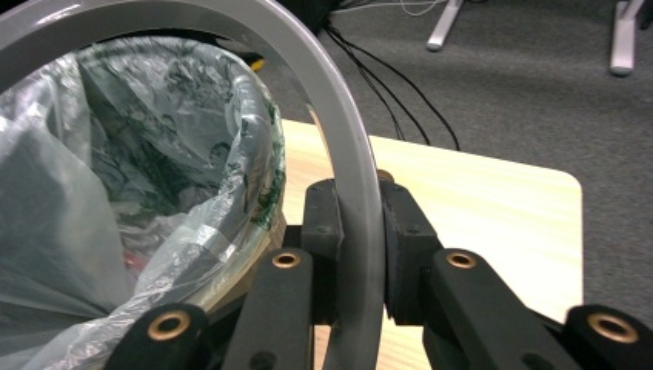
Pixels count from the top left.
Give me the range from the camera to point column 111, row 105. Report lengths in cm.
Maybe 28.7 cm.
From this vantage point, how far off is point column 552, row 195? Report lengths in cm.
I'd say 42.1 cm.
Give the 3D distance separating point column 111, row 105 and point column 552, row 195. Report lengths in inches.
Just about 19.6 in.
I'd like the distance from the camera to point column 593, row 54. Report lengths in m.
Point column 593, row 54 sits about 1.433 m away.
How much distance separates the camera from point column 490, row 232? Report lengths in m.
I'd say 0.406 m.
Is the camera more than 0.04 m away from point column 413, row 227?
Yes
